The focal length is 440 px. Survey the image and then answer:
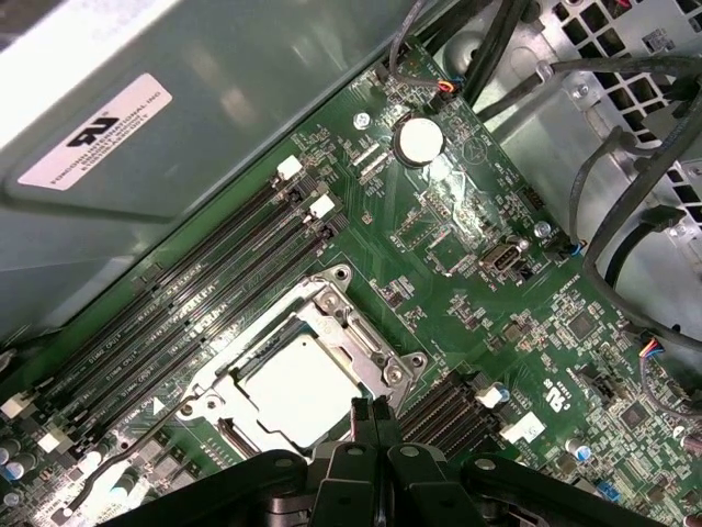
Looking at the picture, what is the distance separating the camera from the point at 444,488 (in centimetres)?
8.9

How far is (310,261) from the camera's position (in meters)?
0.202

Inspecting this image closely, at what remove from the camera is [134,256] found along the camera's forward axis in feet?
0.616

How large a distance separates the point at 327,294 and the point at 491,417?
97 mm

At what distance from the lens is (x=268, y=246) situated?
0.196m

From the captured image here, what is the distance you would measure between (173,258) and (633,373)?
9.40 inches

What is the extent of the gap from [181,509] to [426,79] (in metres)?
0.176

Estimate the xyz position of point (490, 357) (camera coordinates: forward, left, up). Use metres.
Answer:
(0.217, -0.071, -0.043)

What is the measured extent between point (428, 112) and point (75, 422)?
0.211 m

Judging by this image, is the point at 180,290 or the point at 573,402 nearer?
the point at 180,290

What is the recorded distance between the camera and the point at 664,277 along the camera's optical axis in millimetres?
239

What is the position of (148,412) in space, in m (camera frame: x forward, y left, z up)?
(0.200, 0.093, -0.065)

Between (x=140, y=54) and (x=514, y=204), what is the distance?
18.3 cm

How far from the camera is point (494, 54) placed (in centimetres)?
21.1

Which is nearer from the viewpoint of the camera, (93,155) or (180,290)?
(93,155)

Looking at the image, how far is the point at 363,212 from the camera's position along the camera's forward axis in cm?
20.3

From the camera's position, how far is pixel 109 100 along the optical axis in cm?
7.5

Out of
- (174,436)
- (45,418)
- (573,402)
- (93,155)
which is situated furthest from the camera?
(573,402)

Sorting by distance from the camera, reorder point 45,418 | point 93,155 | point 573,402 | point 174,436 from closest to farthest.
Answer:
point 93,155 < point 45,418 < point 174,436 < point 573,402

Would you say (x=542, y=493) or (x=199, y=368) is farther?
(x=199, y=368)

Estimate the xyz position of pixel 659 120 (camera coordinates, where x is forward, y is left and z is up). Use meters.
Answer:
(0.168, -0.122, 0.059)

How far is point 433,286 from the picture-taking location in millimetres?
210
